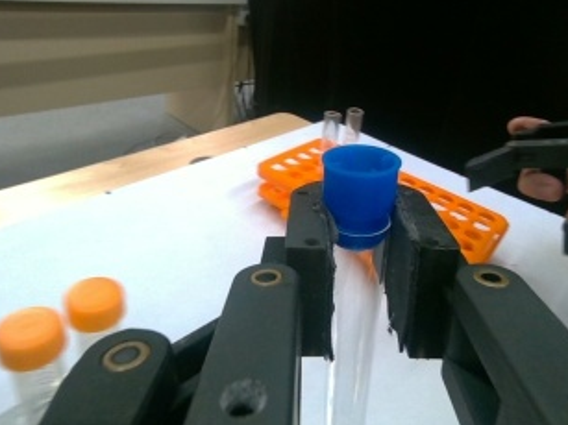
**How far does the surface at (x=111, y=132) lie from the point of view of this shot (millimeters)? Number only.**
2065

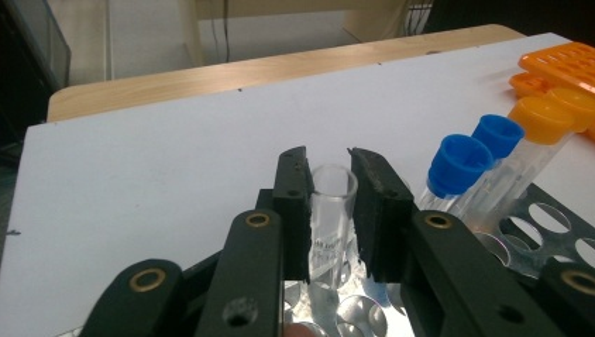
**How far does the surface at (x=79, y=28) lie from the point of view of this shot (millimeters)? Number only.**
2001

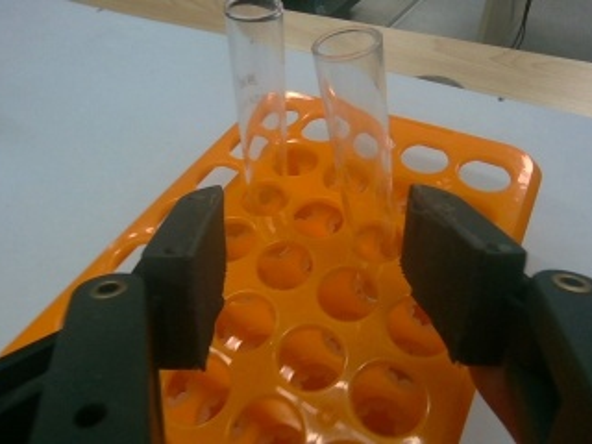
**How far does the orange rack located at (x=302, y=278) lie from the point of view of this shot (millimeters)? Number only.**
130

